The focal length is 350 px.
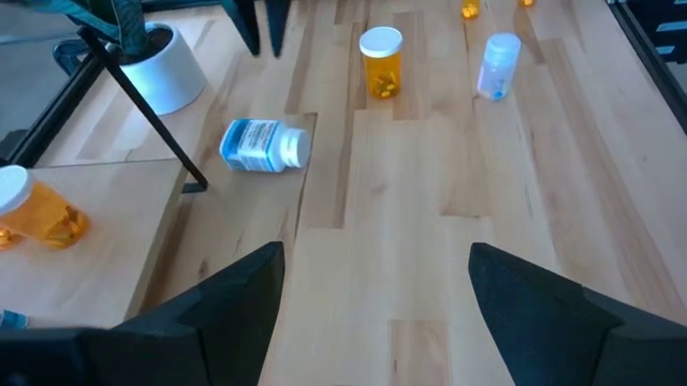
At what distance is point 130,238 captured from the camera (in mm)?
295

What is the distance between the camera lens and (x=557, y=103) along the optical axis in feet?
1.206

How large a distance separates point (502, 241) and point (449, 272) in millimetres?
54

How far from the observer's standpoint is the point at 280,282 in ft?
0.334

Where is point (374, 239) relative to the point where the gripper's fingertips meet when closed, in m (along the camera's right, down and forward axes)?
(0.015, 0.020, 0.205)

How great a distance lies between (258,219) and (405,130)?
0.594 feet

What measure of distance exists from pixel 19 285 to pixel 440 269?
13.86 inches

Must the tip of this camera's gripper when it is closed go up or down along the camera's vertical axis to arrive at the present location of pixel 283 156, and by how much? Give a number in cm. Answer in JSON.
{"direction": "up", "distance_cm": 6.0}

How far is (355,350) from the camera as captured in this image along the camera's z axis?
27.7 cm

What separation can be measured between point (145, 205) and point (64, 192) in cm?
9.8

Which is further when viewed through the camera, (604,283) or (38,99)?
(38,99)

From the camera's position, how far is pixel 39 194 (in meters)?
0.267

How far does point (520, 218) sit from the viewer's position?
0.305 meters

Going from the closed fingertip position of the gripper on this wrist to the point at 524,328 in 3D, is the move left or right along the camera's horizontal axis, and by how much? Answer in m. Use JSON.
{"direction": "right", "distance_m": 0.030}

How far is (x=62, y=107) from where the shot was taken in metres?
0.476

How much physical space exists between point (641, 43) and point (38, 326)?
65.9cm

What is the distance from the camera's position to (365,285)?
0.300m

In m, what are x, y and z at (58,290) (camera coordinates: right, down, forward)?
(-0.234, 0.076, 0.279)

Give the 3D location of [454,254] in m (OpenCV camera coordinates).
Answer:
(0.093, 0.050, 0.298)

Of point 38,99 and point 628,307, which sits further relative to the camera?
point 38,99

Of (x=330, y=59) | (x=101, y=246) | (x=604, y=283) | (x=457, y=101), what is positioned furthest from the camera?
(x=330, y=59)

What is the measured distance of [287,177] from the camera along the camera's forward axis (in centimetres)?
36.7

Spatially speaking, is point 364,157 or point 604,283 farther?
point 364,157

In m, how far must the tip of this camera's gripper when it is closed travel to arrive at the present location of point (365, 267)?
0.200

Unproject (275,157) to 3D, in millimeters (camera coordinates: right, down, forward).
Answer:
(-71, -39, 345)

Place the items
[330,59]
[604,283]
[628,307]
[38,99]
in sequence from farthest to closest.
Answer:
[38,99], [330,59], [604,283], [628,307]

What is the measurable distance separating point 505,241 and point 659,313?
11.3 centimetres
